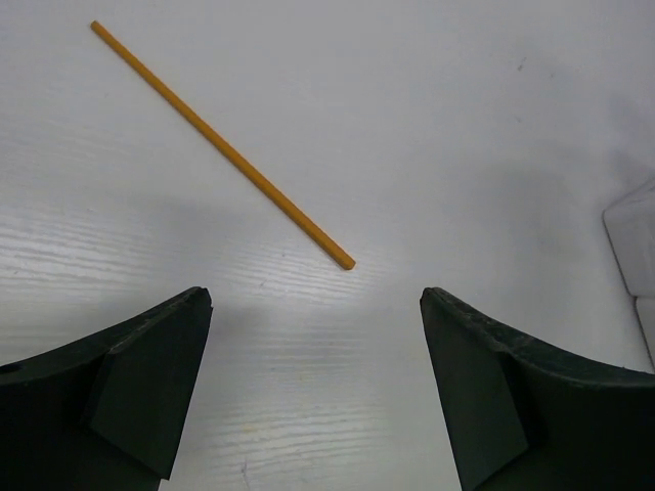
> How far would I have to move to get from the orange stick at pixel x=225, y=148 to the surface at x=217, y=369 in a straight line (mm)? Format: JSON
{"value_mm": 119}
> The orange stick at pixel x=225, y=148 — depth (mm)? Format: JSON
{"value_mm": 221}
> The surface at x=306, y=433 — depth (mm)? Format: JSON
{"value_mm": 225}
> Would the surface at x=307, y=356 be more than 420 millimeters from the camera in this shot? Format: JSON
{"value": false}
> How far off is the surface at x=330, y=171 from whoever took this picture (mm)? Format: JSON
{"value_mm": 252}
